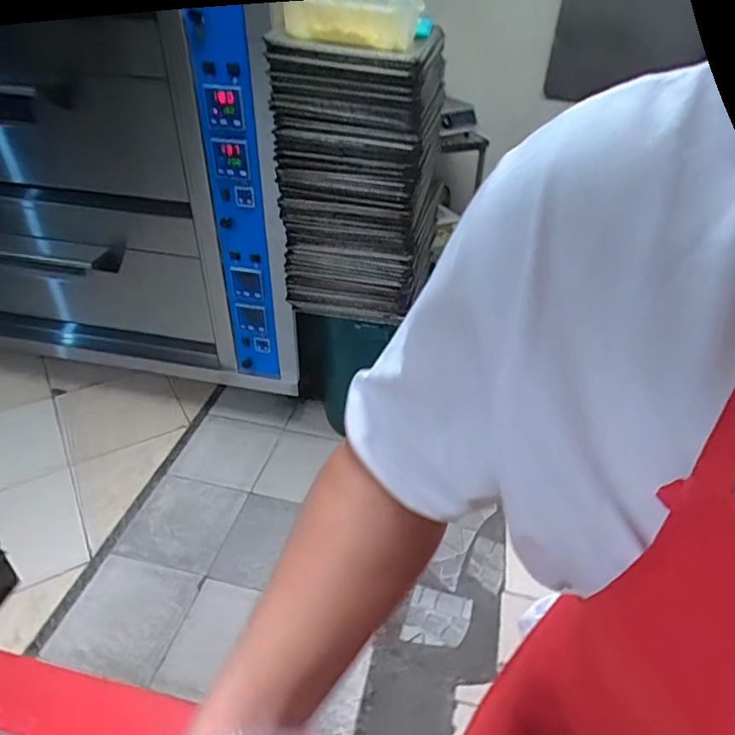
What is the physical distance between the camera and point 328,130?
1.32 meters

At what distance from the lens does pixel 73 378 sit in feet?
7.22

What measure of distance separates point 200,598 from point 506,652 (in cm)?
79.4

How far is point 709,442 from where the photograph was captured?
19.3 cm

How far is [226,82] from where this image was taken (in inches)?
55.70

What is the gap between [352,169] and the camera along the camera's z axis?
1341mm

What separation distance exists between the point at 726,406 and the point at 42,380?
2787mm

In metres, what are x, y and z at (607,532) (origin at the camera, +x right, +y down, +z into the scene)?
(0.097, 0.067, 0.223)

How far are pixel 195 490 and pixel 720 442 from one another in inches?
71.07

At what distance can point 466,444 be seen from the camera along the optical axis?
29.0 centimetres

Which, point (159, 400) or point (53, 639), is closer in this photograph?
point (53, 639)

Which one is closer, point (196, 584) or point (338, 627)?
point (338, 627)

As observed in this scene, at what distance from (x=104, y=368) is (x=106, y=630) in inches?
41.61

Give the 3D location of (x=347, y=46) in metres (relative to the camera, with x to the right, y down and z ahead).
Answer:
(-0.047, -0.758, 1.306)

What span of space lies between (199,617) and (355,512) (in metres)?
1.27

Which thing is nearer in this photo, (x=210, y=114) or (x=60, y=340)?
(x=210, y=114)

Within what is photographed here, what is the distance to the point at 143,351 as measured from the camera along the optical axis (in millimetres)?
2019

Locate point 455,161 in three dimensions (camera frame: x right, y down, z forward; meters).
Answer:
(0.406, -0.947, 2.544)

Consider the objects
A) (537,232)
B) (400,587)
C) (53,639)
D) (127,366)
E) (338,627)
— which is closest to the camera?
(537,232)

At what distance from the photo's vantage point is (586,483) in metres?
0.22

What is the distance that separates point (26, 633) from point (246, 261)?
3.830 ft

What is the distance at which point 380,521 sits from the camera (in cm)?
36.5

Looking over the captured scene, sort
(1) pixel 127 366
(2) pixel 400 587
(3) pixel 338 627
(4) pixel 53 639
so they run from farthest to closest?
(1) pixel 127 366 → (4) pixel 53 639 → (2) pixel 400 587 → (3) pixel 338 627
